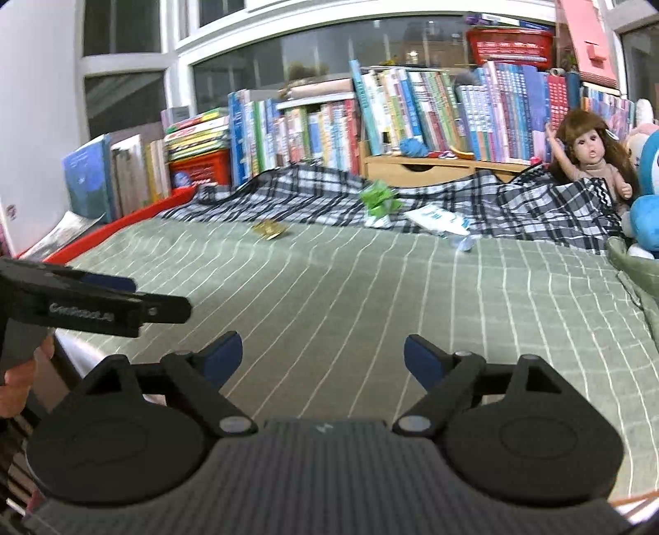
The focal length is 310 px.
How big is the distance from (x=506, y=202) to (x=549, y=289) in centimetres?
33.5

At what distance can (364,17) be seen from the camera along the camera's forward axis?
67.8cm

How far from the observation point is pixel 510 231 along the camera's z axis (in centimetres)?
42.0

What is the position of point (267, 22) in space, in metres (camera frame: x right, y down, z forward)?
(-0.193, -0.788, 0.761)

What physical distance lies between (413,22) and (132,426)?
1.054m

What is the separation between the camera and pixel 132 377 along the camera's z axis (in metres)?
0.067

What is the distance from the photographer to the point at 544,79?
1.483 ft

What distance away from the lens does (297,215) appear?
1.925 feet

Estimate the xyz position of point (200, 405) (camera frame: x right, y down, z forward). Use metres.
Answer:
(-0.029, 0.033, 0.061)

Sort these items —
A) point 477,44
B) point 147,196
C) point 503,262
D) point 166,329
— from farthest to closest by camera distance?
point 147,196
point 477,44
point 503,262
point 166,329

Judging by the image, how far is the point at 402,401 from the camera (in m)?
0.194

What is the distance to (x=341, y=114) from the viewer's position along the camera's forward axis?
67.2 cm

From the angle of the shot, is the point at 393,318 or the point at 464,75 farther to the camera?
the point at 464,75

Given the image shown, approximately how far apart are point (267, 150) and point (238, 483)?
32.27 inches

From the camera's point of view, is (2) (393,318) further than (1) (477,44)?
No

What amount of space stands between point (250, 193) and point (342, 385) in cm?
66.0

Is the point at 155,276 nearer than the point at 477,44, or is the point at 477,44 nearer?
the point at 155,276

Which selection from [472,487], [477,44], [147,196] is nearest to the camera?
[472,487]

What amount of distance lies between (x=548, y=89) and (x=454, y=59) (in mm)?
360

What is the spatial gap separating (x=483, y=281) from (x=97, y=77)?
1.188 m

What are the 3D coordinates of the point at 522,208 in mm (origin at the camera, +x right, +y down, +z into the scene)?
(391, -111, 514)

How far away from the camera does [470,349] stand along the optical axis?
231 millimetres

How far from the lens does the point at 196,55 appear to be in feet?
2.932
